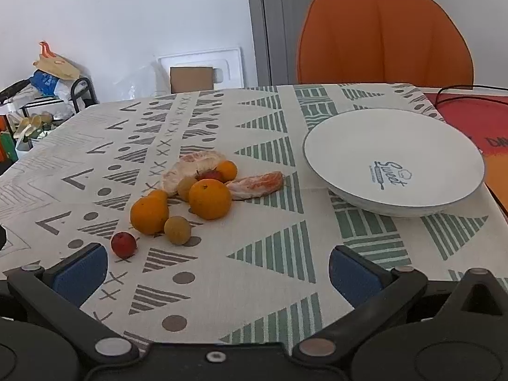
Question: If you had to point to where the white plate @ <404, 164> isn't, would you point left or right of centre?
Answer: left

Question: Would panning the wrist camera slightly left bring the small yellow-brown fruit @ <176, 227> nearer the image centre?
Answer: yes

